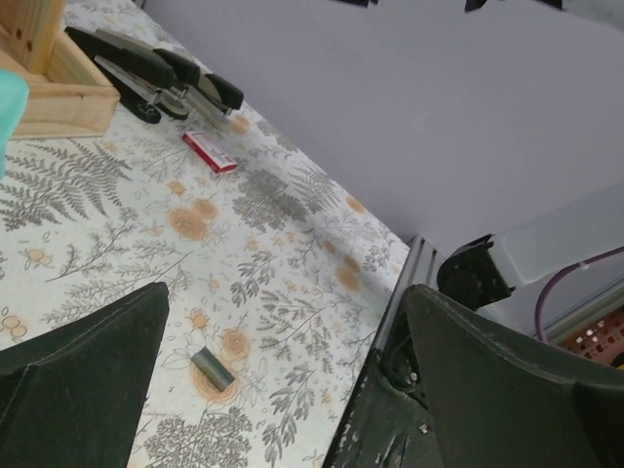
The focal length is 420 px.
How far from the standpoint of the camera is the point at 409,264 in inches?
27.53

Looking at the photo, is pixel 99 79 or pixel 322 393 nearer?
pixel 322 393

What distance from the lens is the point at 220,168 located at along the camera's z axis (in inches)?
20.91

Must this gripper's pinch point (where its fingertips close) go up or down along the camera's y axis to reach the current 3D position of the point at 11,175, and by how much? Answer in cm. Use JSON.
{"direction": "up", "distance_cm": 6.9}

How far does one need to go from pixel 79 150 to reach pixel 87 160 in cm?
1.5

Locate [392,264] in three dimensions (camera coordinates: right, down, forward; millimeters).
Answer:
(125, 48, 663)

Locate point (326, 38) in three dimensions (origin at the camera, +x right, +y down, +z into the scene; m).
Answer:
(0.024, -0.347, 0.748)

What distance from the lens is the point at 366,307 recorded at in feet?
1.730

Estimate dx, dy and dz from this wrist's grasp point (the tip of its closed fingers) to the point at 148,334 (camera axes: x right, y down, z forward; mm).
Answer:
(-43, 11, -20)

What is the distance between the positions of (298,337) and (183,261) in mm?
134

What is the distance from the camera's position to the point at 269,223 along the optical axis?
1.729ft

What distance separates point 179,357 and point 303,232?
0.280 meters

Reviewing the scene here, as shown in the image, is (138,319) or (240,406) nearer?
(138,319)

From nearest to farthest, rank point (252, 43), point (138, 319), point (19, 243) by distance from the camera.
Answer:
point (138, 319) → point (19, 243) → point (252, 43)

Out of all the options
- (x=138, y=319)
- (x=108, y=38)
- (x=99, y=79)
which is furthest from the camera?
(x=108, y=38)

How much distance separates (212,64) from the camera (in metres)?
0.829

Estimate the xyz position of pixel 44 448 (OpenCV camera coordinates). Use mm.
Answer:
(-49, 39, 73)

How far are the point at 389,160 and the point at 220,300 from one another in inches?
19.95

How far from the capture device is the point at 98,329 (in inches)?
3.79

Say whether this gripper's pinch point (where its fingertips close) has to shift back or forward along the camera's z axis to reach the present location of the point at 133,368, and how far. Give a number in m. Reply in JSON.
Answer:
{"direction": "back", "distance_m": 0.034}

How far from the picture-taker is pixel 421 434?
41.7 cm

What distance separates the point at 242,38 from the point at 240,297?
1.927ft

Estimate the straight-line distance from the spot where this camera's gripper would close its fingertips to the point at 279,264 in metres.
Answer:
0.332

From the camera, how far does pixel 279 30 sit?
0.768 m

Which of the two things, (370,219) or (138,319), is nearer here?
(138,319)

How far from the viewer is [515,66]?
67.9cm

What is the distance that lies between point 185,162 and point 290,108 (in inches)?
14.18
